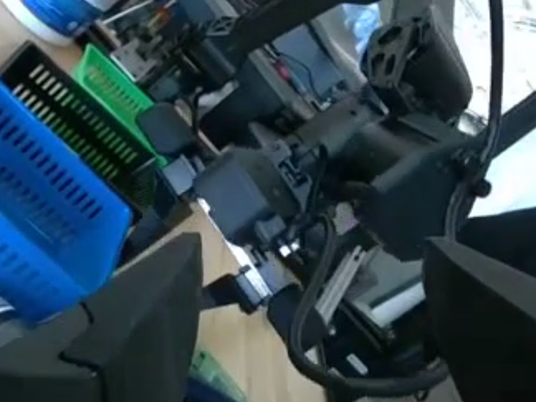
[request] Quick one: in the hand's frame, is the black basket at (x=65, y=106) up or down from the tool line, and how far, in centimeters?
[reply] Down by 5.8 centimeters.
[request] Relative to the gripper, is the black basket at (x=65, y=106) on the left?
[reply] Yes.
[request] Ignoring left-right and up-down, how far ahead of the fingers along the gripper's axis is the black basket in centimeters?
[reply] Roughly 36.3 centimeters.
